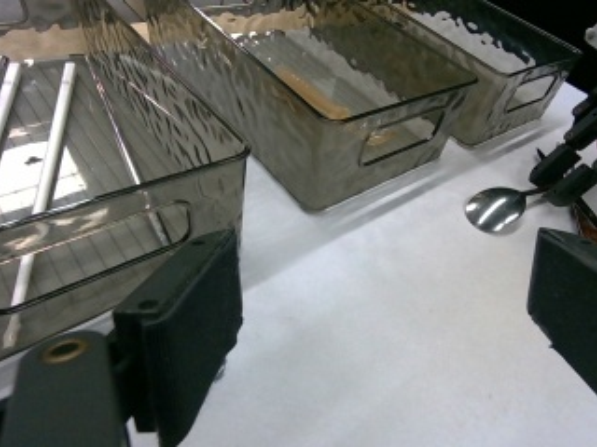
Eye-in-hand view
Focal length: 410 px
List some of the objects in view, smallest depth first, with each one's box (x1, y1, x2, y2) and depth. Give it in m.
- white chopstick: [4, 61, 76, 348]; 0.252 m
- clear gray plastic bin: [146, 0, 476, 210]; 0.383 m
- clear gray plastic bin: [364, 0, 580, 147]; 0.461 m

